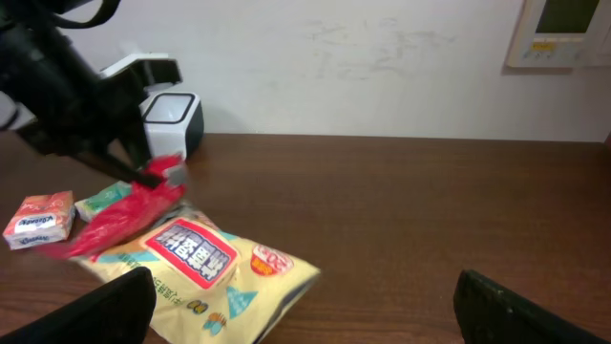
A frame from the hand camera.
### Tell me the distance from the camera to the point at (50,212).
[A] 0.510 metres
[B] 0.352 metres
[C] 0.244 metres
B

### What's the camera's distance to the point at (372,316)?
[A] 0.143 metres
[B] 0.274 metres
B

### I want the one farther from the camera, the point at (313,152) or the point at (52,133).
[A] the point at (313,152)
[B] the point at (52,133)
A

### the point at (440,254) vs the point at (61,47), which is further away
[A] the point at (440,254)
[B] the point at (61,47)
A

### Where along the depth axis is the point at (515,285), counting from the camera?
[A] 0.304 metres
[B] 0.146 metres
A

